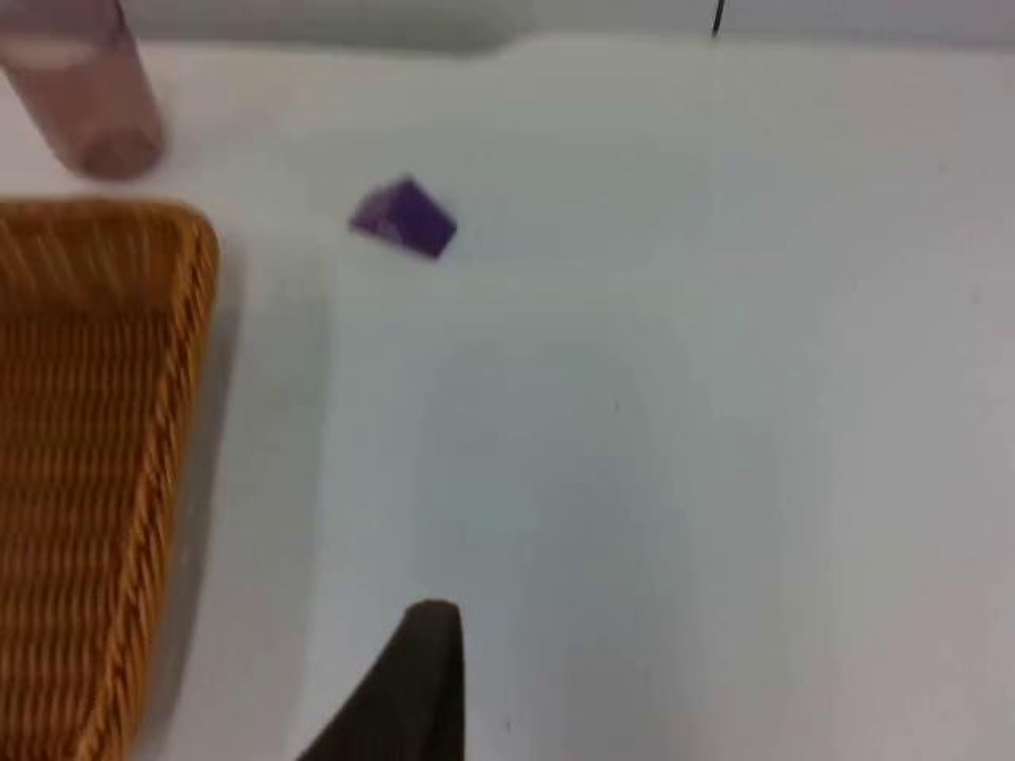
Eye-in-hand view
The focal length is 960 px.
Question: If I tell you to grab whichever is farther left in the image, which do you take, the cup or the block seen at [405, 217]?
Answer: the cup

Question: Would a gripper nudging the cup straight to the image's vertical midline push it right or left?
Answer: right

